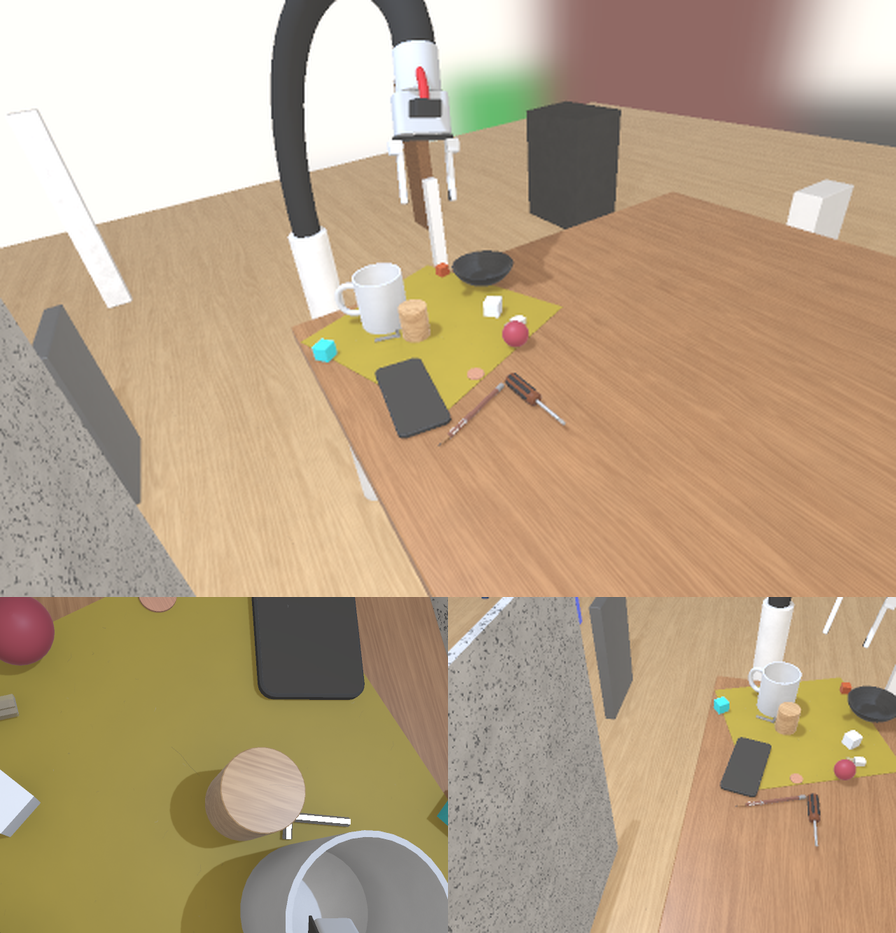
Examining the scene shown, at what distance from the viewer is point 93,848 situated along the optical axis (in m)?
0.306

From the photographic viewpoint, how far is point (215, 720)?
336mm

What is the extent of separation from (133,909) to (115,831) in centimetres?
4.5

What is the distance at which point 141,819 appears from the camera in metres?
0.315

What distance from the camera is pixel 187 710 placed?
334mm

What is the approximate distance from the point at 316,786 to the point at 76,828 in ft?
0.486

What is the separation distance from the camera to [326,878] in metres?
0.324

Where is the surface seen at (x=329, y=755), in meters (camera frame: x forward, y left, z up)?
(0.345, -0.067, 0.006)

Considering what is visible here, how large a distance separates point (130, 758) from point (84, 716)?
1.45 inches

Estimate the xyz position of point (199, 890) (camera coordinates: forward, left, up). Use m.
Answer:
(0.313, 0.014, -0.073)

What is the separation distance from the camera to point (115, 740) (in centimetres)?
32.1

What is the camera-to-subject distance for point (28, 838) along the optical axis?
30.1 cm

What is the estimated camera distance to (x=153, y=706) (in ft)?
1.083

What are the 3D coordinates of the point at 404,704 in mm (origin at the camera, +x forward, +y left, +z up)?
(364, -121, 41)

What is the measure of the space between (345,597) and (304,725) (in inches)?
3.67

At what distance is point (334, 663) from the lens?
1.147 ft

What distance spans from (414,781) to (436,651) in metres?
0.096

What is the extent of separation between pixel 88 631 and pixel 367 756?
0.637 feet
